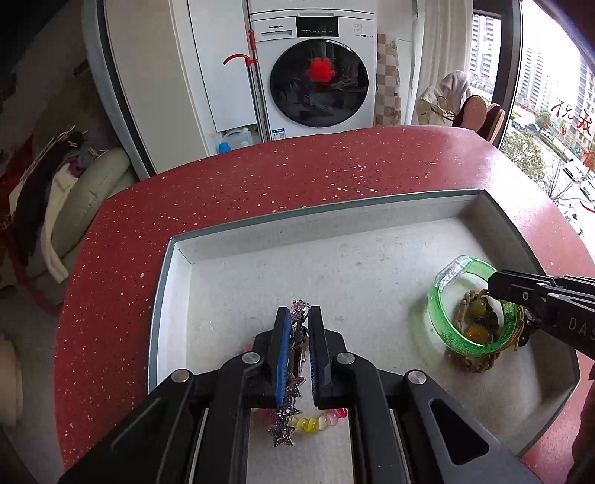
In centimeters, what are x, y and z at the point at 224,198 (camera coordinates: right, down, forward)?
(-8.3, -6.0, 23.5)

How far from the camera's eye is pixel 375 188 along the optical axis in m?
0.226

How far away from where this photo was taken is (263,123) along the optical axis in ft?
3.059

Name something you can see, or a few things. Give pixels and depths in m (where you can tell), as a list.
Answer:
- sofa (86, 186)
- bangle (439, 324)
- pastel bead bracelet (316, 423)
- shallow grey-white tray (335, 212): 0.165 m
- purple star-studded strand (285, 424)
- washing machine (320, 86): 0.883 m

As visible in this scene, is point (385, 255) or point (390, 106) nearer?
point (385, 255)

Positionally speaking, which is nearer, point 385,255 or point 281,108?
point 385,255

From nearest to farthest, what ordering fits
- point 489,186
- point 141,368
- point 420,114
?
point 141,368, point 489,186, point 420,114

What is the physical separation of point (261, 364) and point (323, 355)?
2.4cm

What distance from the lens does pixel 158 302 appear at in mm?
124

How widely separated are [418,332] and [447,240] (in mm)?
94

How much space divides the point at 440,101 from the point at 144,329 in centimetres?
110.7

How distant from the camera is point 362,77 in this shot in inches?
34.05

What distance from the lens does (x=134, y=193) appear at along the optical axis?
27.8 centimetres

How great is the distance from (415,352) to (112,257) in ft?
1.011

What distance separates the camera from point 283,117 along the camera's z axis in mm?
1001

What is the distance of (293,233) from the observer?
0.572ft

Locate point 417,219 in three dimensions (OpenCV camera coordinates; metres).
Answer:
(0.104, -0.031, 0.183)

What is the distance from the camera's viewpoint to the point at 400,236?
0.180 meters
